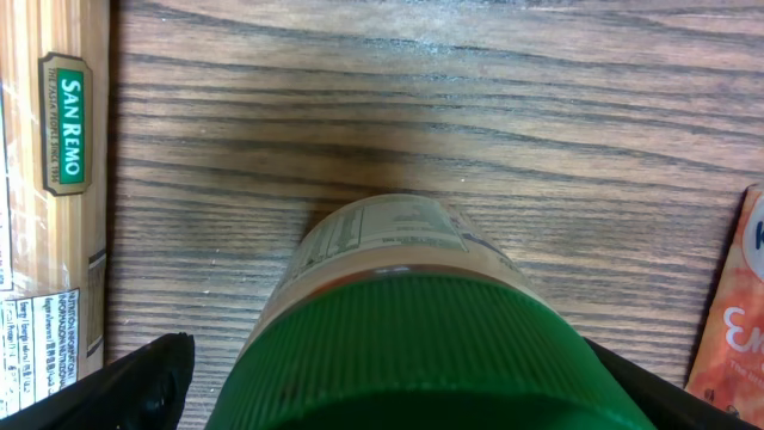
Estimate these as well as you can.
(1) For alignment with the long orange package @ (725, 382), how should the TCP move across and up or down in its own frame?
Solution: Move 10.7 centimeters to the right and 2.5 centimeters down.
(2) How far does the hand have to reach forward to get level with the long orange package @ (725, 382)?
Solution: 1.5 centimeters in the pointing direction.
